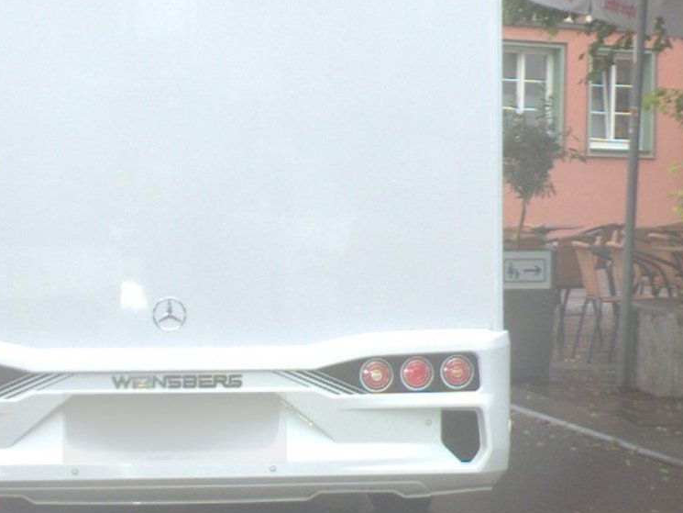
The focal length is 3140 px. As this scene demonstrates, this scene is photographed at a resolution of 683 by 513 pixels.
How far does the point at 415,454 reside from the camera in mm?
10158

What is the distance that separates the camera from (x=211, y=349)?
10.1 meters

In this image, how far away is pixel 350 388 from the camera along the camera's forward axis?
10023 mm

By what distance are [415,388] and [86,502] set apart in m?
1.11

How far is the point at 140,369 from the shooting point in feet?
32.9

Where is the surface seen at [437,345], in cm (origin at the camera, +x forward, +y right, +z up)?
(1018, 31, -29)

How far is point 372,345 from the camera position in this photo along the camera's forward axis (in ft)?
33.3

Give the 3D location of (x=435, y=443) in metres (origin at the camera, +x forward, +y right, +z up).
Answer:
(10.14, 0.31, -0.60)

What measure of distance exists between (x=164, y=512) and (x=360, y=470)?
2.10 feet

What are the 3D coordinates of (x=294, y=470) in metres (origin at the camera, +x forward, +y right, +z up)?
(10.05, -0.15, -0.68)

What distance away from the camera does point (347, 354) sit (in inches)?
399

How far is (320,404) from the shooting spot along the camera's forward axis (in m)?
10.0

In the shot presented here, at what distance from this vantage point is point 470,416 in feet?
33.1

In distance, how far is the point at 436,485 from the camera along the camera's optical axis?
33.2 ft

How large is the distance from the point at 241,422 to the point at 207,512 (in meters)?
0.31
